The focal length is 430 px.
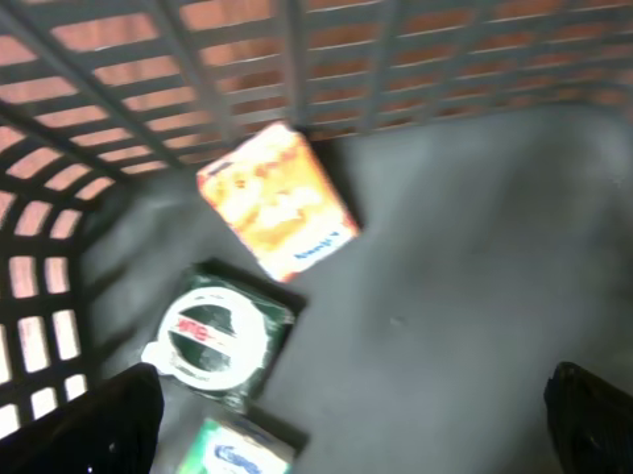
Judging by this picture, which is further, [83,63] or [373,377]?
[373,377]

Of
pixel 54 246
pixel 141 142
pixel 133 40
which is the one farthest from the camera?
pixel 54 246

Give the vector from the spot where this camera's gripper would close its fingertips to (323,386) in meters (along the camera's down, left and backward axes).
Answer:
(0.057, 0.002, -0.164)

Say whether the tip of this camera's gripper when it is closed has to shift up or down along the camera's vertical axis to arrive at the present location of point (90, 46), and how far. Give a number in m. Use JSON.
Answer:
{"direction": "up", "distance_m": 0.094}

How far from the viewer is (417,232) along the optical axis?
0.879 ft

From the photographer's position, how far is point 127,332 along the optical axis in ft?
0.853

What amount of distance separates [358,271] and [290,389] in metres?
0.081

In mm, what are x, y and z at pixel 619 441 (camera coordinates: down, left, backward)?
(33, -49, -64)

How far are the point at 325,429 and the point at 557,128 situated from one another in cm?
24.5

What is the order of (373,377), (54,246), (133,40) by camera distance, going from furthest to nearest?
(373,377) > (54,246) > (133,40)

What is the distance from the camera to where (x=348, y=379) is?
0.852 feet

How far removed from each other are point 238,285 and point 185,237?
0.161ft

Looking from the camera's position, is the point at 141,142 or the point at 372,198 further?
the point at 372,198

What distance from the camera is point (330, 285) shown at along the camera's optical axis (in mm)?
264

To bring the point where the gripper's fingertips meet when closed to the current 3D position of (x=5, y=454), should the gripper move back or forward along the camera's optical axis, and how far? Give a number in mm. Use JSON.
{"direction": "back", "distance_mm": 31}

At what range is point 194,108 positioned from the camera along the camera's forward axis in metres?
0.190

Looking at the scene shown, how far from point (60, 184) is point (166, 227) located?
6.1 centimetres

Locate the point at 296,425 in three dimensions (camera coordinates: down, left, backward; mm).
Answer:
(113, 12, -257)

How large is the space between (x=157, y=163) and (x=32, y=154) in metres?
0.061

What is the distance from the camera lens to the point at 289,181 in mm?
218

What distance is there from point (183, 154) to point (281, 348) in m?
0.125

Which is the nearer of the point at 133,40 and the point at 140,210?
the point at 133,40

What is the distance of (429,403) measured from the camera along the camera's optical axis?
0.259m

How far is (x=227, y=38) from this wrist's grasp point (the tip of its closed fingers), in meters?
0.119

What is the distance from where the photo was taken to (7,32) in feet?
0.416

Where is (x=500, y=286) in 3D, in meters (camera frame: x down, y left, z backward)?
(0.032, -0.118, -0.266)

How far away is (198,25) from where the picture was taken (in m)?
0.137
